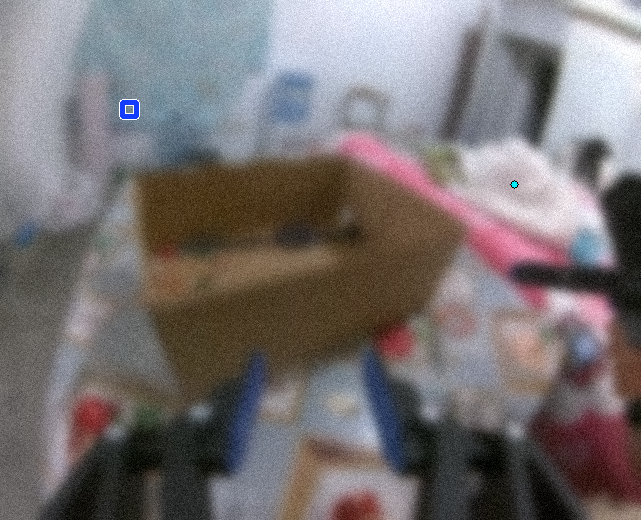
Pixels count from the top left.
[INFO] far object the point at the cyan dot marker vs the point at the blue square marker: The point at the blue square marker.
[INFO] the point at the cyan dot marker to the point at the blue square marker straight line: 2.056 meters.
